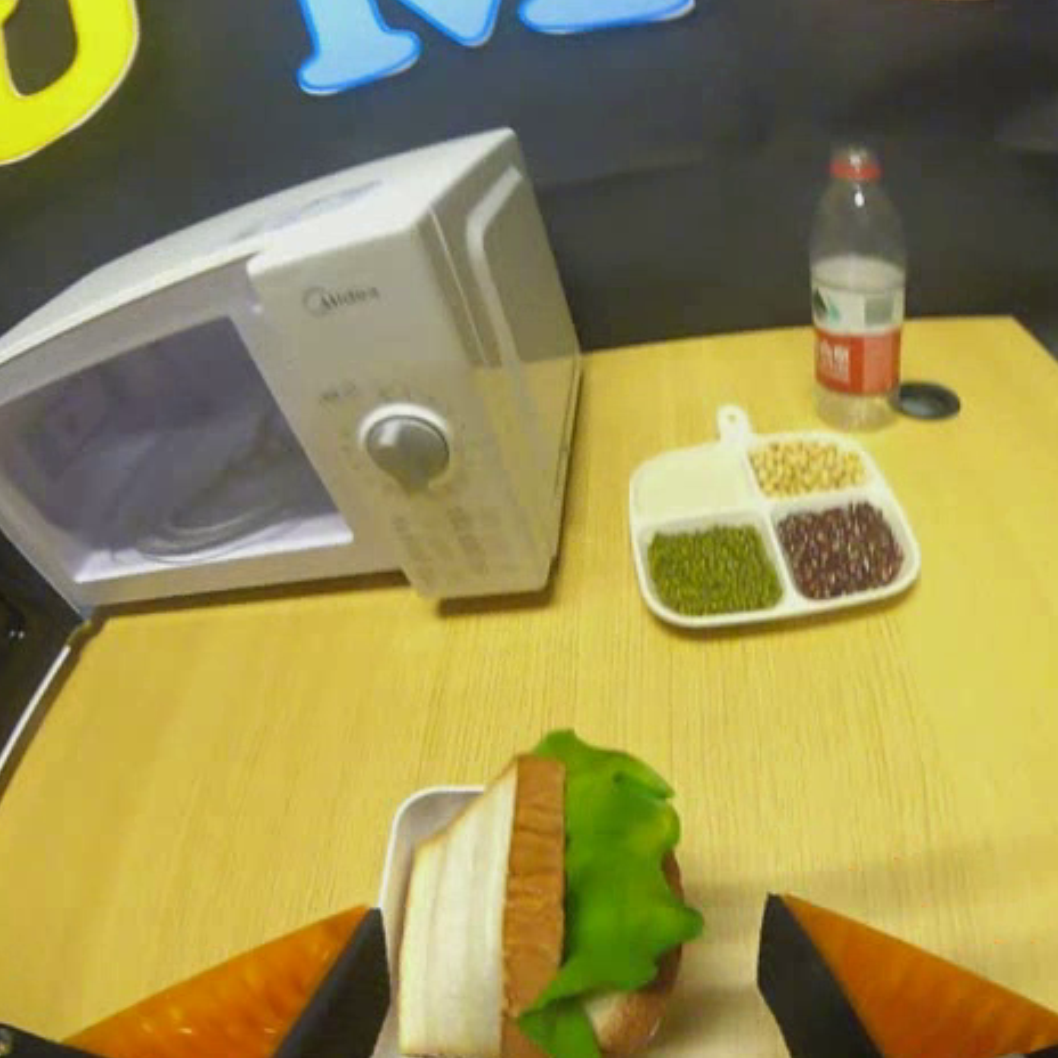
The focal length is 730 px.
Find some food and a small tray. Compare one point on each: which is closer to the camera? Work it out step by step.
Food: at (712, 578), depth ≈ 38.5 cm
Small tray: at (694, 486), depth ≈ 43.6 cm
Compare the depths: 38.5 < 43.6
Answer: food
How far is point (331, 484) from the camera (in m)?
0.40
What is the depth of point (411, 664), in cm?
41.1
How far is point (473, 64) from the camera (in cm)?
43.4
